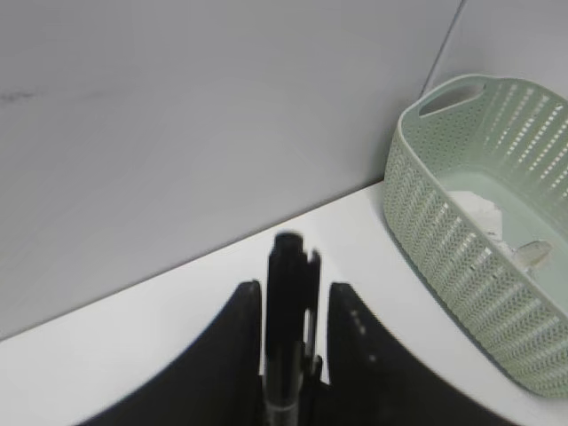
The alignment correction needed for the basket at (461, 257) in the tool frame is 10 cm right and 5 cm down.
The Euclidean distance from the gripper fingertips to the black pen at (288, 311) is 1 cm.
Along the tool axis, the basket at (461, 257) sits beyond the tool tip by 12 cm.
